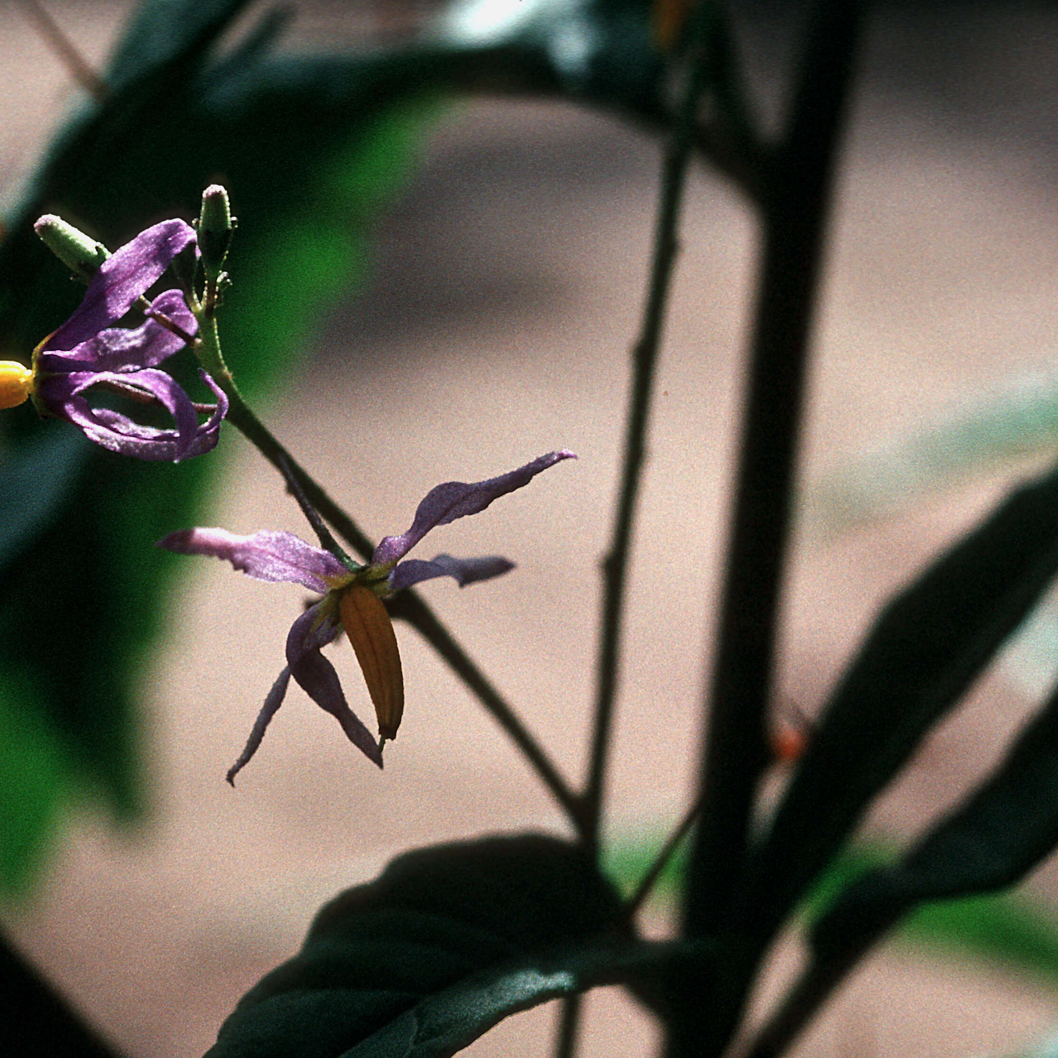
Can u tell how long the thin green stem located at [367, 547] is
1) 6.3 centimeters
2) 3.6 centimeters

2

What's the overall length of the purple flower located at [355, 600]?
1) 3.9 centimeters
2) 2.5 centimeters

2

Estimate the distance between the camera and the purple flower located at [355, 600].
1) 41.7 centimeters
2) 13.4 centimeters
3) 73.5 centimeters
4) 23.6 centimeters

2

